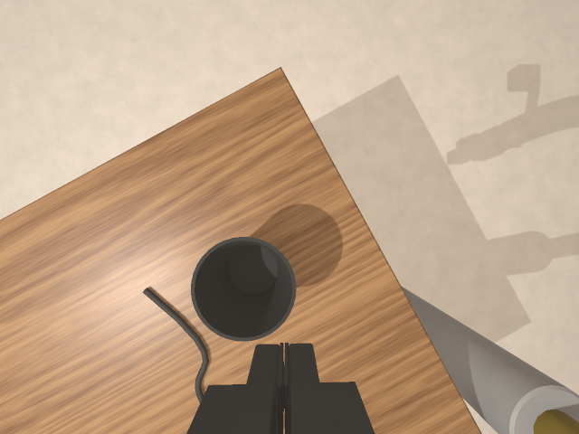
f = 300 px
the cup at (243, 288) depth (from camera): 32.4 centimetres
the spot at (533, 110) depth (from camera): 106.7 centimetres
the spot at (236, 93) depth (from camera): 32.4 centimetres
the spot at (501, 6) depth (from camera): 105.9 centimetres
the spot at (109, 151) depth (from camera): 103.0 centimetres
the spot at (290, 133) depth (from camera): 32.7 centimetres
